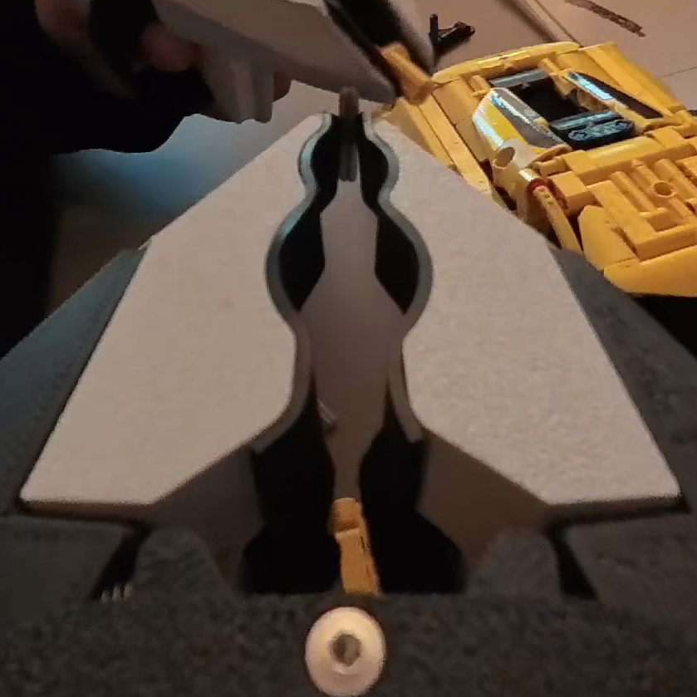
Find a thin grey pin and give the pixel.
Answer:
(346, 115)

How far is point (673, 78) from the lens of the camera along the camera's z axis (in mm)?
313

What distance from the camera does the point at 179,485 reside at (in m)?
0.070

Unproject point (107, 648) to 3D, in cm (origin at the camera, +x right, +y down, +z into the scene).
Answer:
(-1.8, 2.1, 5.7)

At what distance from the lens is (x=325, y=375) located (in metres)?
0.251

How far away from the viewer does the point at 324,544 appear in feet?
0.718

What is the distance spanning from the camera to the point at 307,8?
5.30 inches

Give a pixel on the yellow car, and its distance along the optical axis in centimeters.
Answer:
(683,214), 18.6 centimeters

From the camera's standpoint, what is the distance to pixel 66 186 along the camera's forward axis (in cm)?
32.1

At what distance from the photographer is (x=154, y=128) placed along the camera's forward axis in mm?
290

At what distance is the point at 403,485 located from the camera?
0.732 feet

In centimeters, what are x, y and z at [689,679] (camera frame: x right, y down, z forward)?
(2.5, 2.3, 5.5)
